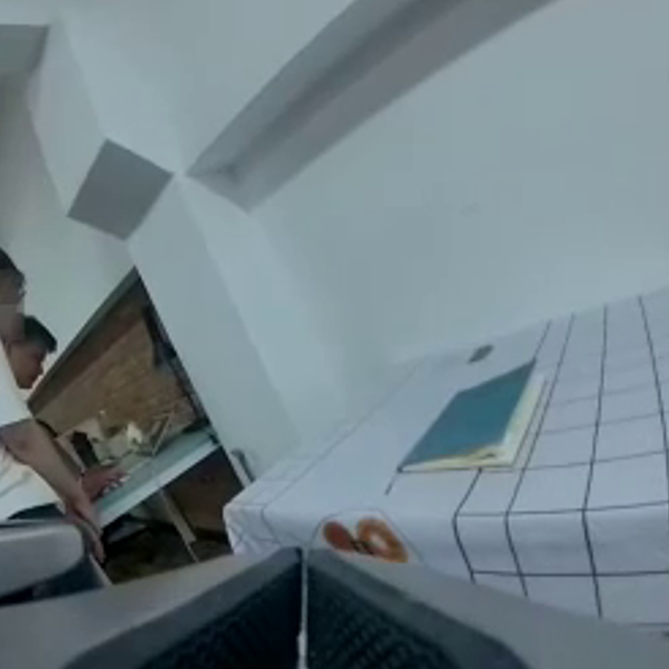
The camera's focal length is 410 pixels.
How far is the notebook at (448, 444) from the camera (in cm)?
50.3
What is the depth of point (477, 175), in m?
0.75
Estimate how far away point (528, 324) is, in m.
0.80
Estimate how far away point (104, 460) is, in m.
1.74
